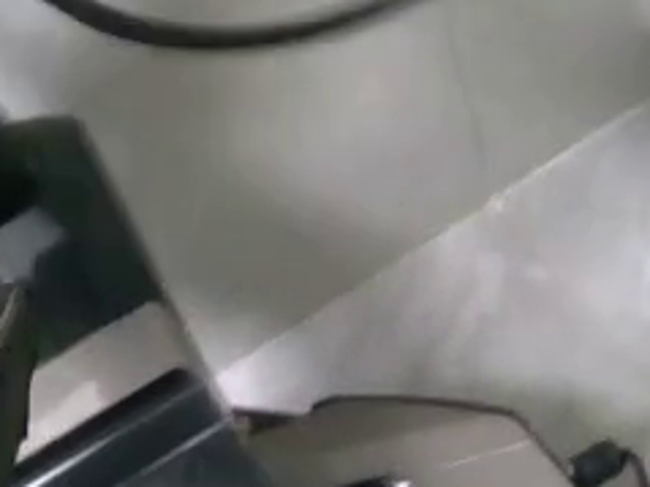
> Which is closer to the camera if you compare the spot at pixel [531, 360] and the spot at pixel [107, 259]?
The spot at pixel [107, 259].
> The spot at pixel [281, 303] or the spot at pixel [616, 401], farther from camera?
The spot at pixel [281, 303].
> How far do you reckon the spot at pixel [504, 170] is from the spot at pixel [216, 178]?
Approx. 33.2 centimeters.
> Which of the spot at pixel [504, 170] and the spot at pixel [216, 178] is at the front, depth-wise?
The spot at pixel [216, 178].
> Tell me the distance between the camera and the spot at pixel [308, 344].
Approx. 98.0 centimeters.
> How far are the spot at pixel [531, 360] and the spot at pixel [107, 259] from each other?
Approx. 52.0 centimeters.
